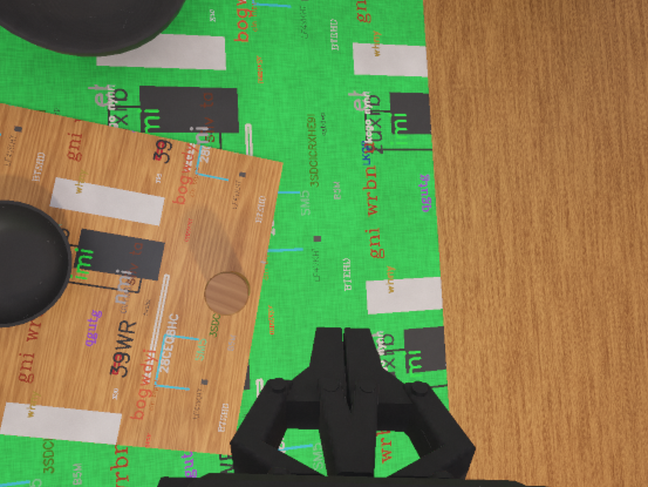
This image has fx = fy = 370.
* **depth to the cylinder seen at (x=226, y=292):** 0.29 m
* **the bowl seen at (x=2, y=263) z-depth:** 0.31 m
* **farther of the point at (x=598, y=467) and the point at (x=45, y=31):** The point at (x=598, y=467)
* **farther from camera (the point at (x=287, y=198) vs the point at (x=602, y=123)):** The point at (x=602, y=123)
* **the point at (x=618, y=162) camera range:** 1.51 m
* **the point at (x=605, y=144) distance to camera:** 1.50 m
